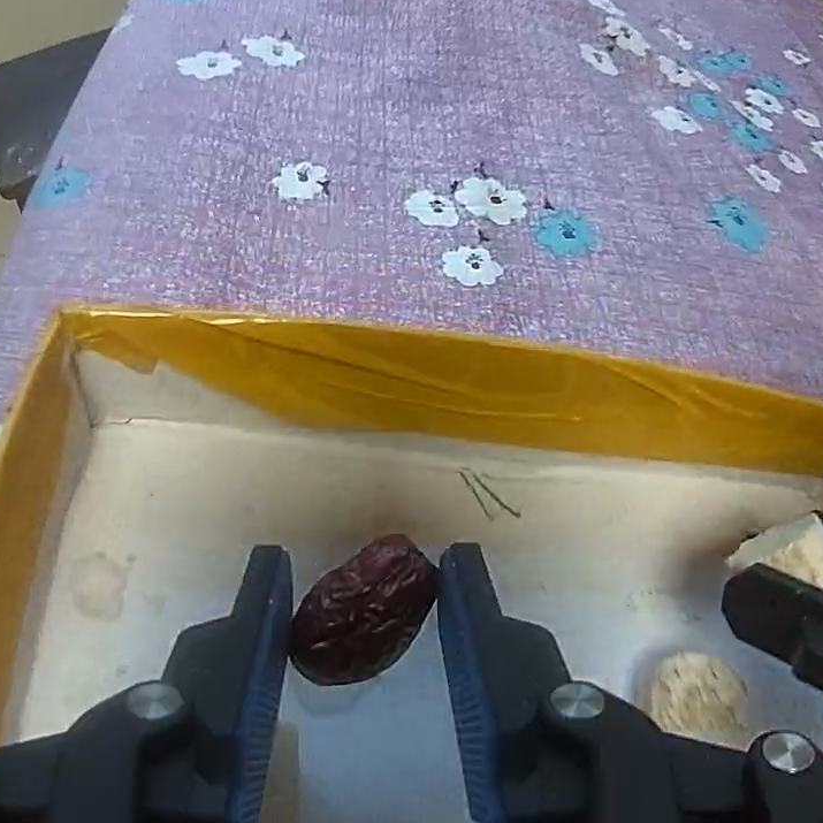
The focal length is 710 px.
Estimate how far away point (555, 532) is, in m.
0.176
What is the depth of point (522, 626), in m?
0.095
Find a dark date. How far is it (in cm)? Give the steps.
Pixel: (362, 615)
Edge pixels: (299, 672), (426, 558)
Span in the image = sqrt((426 - 299)**2 + (672 - 558)**2) = 171 px
Physical span ~ 3.0 cm
Distance = focal length * physical span / span in the image = 710 * 3.0 / 171 = 12.5 cm
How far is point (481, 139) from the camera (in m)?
0.266
